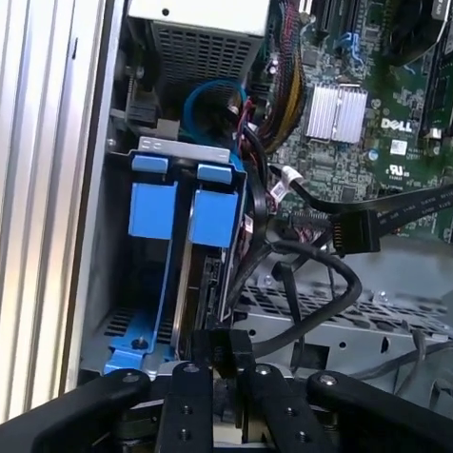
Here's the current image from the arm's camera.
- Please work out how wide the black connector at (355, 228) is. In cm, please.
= 1.5
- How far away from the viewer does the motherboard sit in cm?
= 31.2
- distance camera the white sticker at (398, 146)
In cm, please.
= 31.2
